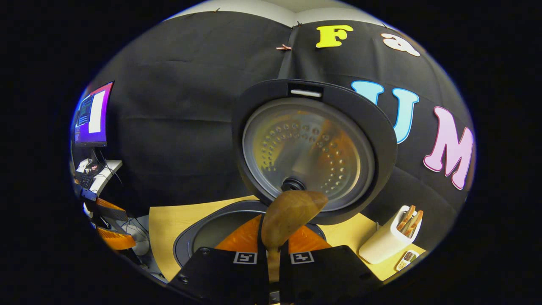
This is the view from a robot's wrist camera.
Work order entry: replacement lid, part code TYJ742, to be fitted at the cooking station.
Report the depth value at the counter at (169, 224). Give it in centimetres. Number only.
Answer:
33.0
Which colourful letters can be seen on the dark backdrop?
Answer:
F, a, U and M
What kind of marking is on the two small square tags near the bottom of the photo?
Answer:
a black-and-white code pattern
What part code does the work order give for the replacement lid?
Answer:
TYJ742
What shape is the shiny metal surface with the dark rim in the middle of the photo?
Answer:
round
